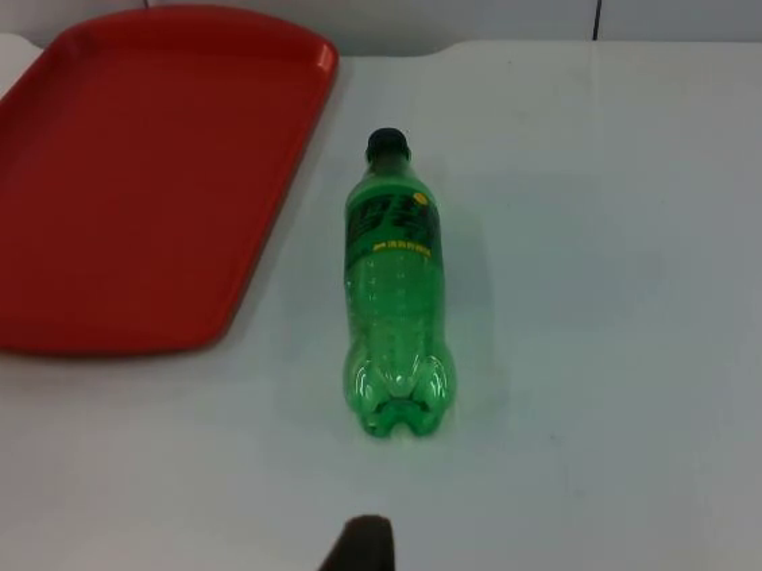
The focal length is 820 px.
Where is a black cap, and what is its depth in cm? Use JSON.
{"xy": [385, 141], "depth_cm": 57.3}
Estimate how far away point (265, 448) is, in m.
0.460
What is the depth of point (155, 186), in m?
0.607
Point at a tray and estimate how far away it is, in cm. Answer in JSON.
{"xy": [157, 127], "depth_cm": 65.6}
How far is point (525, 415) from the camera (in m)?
0.471
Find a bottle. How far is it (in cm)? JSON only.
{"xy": [399, 375], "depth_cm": 43.8}
